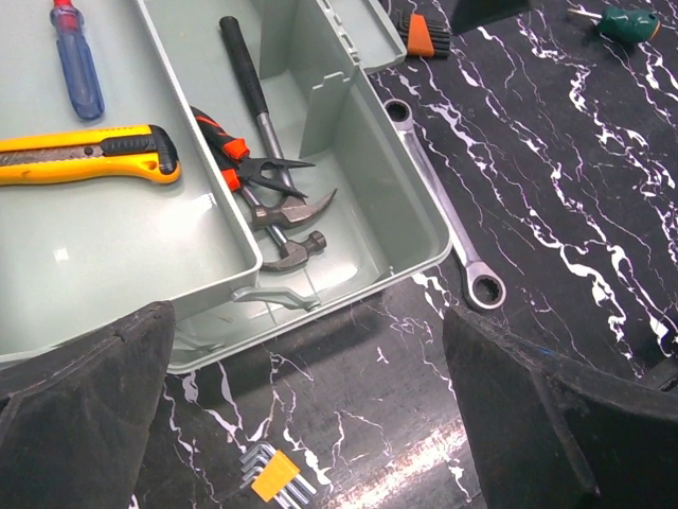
Give me the fingertip distance to the yellow knife at (64, 156).
(A) 4.0 inches
(B) 8.1 inches
(C) 1.0 inches
(D) 1.9 inches
Answer: (B) 8.1 inches
Give me the fingertip distance to the blue screwdriver at (76, 64).
(A) 9.7 inches
(B) 4.5 inches
Answer: (A) 9.7 inches
Give me the fingertip distance to the hammer at (281, 212).
(A) 17.0 inches
(B) 9.9 inches
Answer: (B) 9.9 inches
